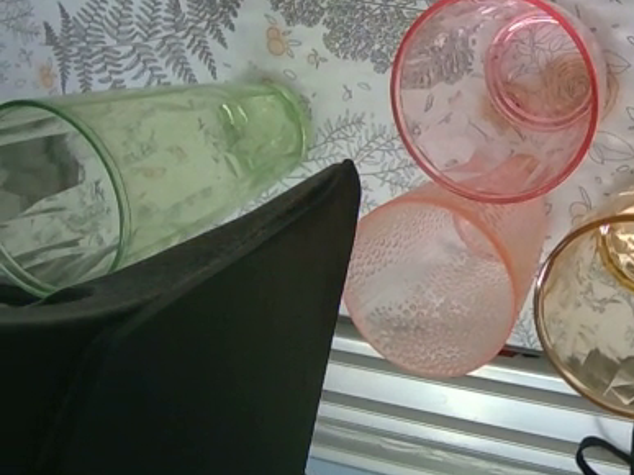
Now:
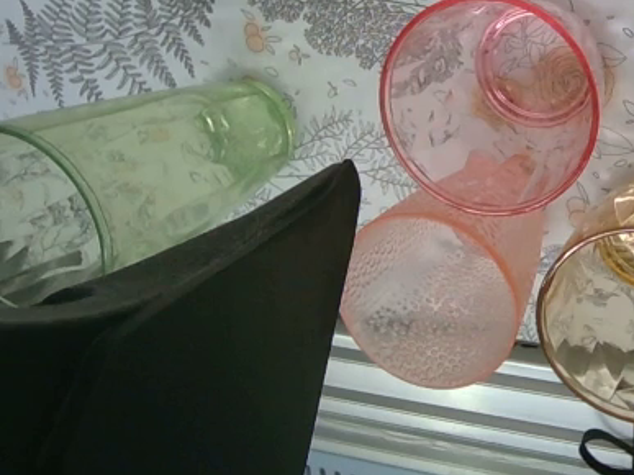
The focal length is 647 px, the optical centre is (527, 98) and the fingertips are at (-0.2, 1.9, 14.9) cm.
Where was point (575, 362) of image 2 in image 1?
[572, 362]
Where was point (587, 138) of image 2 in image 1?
[587, 128]
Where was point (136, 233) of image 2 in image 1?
[153, 220]
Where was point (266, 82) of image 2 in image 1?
[284, 84]
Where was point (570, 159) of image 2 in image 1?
[571, 151]
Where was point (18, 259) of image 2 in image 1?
[43, 235]
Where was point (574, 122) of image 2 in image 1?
[578, 125]
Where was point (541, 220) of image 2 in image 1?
[544, 223]
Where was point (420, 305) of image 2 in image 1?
[422, 300]
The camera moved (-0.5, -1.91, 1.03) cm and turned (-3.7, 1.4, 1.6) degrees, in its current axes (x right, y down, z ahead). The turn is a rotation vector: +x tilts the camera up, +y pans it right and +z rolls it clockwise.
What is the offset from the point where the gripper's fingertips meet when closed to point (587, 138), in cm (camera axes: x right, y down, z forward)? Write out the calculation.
Match in image 1: (587, 128)
Lens distortion: small
Corrected for the turn = (587, 128) rotated by (3.7, -1.4, -1.6) degrees = (571, 85)
Disparity in y = 85 - 138 = -53 px
Pixels from centre = 85 - 98 = -13 px
Depth = (focal length * move down - pixels from centre * move ahead) / disparity = (647 * (-1.91) - (-13) * 1.03) / (-53) = (-1235.77 - (-13.39)) / (-53) = -1222.38 / (-53) = 23.1 cm
Right of the camera = (x - centre x) * depth / focal length = (587 - 527) * 23.1 / 647 = 2.1 cm
Down from the camera = (y - centre y) * depth / focal length = (138 - 98) * 23.1 / 647 = 1.4 cm
From the fingertips = (right, down, depth) - fingertips = (2.1, 1.4, 23.1) - (-0.2, 1.9, 14.9) = (2.3, -0.5, 8.2) cm
If I closed now, would that point be between the fingertips? no
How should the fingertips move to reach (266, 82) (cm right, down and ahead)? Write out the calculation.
Match in image 1: (284, 84)
Lens distortion: small
Corrected for the turn = (284, 84) rotated by (3.7, -1.4, -1.6) degrees = (264, 49)
Disparity in y = 49 - 82 = -33 px
Pixels from centre = 49 - 98 = -49 px
Depth = (focal length * move down - pixels from centre * move ahead) / disparity = (647 * (-1.91) - (-49) * 1.03) / (-33) = (-1235.77 - (-50.47)) / (-33) = -1185.3 / (-33) = 35.9 cm
Right of the camera = (x - centre x) * depth / focal length = (266 - 527) * 35.9 / 647 = -14.5 cm
Down from the camera = (y - centre y) * depth / focal length = (82 - 98) * 35.9 / 647 = -0.9 cm
From the fingertips = (right, down, depth) - fingertips = (-14.5, -0.9, 35.9) - (-0.2, 1.9, 14.9) = (-14.3, -2.8, 21.0) cm
If I closed now, would that point be between the fingertips? no
